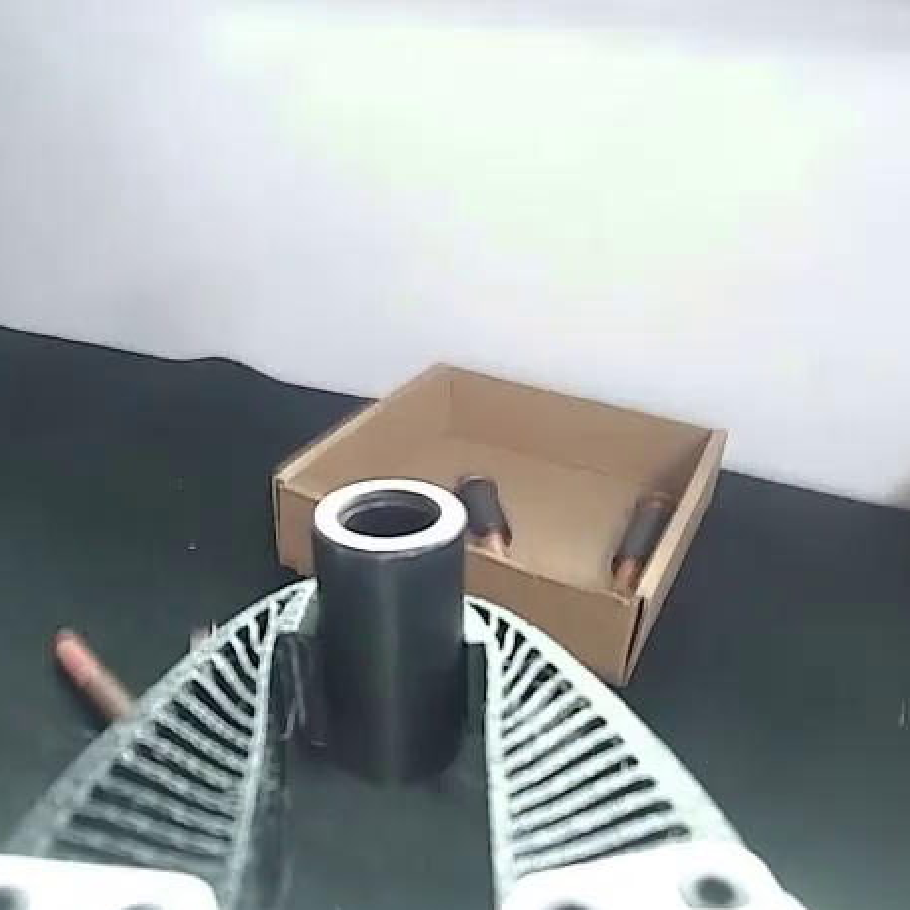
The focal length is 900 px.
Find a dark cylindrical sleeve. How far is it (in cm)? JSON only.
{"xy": [389, 595], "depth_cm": 11.3}
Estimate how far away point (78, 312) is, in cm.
59.6
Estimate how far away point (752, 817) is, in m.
0.293
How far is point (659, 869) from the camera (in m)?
0.078
